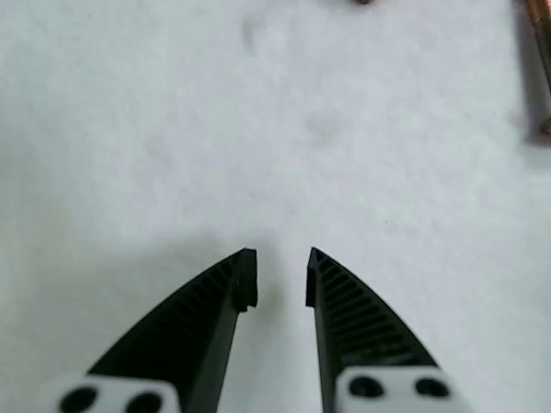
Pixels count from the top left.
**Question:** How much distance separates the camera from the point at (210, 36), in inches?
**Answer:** About 6.1 in

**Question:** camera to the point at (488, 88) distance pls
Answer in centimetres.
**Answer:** About 15.0 cm

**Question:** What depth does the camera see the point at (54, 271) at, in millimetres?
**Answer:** About 144 mm

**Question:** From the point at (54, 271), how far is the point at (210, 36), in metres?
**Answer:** About 0.108 m

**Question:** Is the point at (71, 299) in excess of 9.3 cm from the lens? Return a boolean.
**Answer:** True

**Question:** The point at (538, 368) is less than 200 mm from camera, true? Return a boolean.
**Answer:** True

